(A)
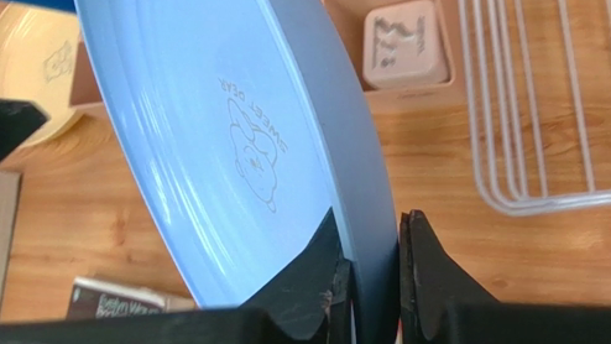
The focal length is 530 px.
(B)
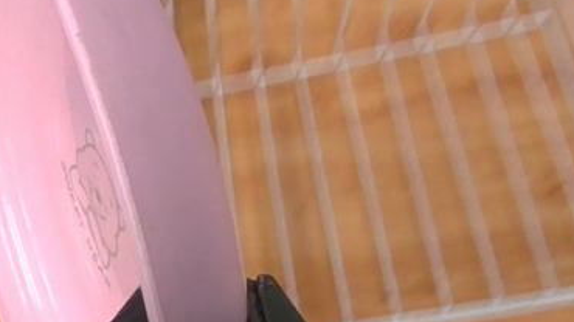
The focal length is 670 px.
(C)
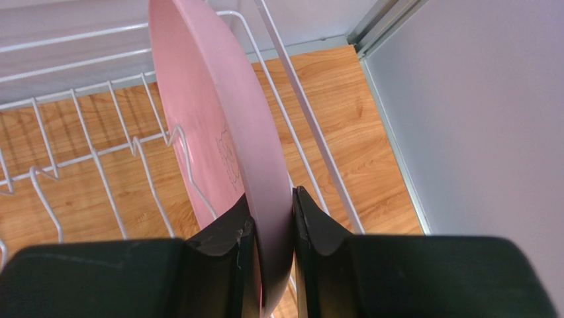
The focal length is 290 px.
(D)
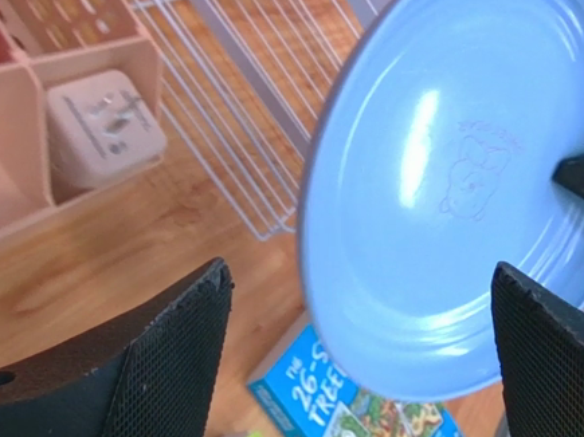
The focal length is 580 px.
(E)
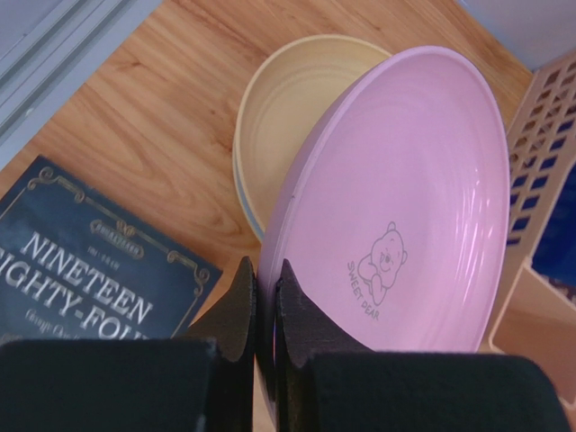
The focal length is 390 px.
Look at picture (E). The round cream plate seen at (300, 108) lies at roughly 308 mm from the camera.
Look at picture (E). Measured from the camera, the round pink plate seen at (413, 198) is 198 mm away.
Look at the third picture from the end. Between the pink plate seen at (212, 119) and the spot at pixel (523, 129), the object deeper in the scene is the spot at pixel (523, 129).
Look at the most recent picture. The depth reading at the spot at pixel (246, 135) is 269 mm.
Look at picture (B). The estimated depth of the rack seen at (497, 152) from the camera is 464 mm.
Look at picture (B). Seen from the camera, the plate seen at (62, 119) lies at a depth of 202 mm.
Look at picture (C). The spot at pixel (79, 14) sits 209 mm from the camera.
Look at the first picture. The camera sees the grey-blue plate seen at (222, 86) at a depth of 197 mm.
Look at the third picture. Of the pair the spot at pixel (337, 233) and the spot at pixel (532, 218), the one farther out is the spot at pixel (532, 218).
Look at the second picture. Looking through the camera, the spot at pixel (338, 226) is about 457 mm away.
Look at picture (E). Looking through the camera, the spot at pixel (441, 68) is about 170 mm away.
